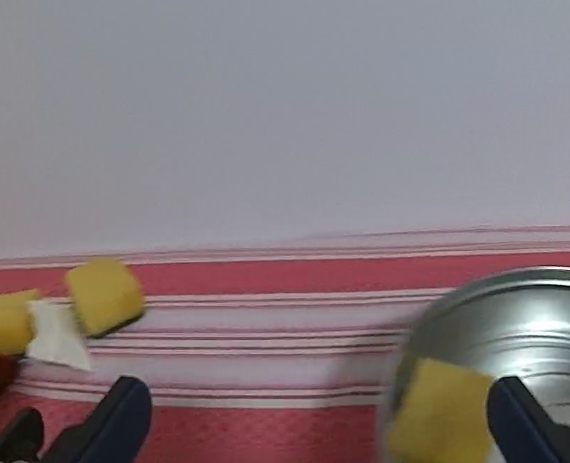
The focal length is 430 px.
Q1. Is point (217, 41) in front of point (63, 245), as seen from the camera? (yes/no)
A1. yes

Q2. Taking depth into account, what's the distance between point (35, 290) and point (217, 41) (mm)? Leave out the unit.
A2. 256

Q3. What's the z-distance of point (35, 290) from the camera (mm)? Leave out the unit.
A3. 314

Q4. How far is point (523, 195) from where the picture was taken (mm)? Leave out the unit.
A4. 419

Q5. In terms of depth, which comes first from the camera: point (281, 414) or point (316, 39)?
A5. point (281, 414)

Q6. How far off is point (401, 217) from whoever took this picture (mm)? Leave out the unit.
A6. 427

